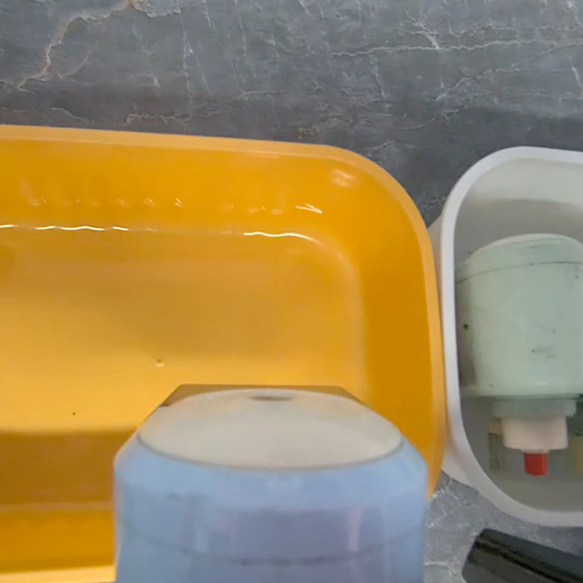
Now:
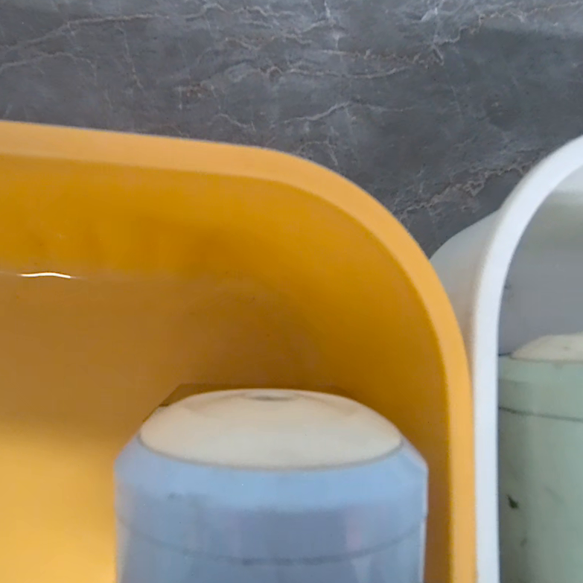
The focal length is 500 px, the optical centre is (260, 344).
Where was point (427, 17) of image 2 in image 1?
[439, 98]
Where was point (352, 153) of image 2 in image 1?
[394, 169]
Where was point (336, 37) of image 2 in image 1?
[386, 106]
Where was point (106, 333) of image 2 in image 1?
[256, 253]
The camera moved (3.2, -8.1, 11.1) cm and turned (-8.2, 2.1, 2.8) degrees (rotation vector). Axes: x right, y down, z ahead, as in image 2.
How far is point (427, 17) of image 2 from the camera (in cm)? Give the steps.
Same point in image 1: (439, 98)
Lens distortion: small, but non-square pixels can throw off triangulation
Depth by eye ≈ 17.8 cm
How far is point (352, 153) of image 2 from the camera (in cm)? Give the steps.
Same point in image 1: (394, 169)
Lens distortion: small, but non-square pixels can throw off triangulation
Depth by eye ≈ 17.2 cm
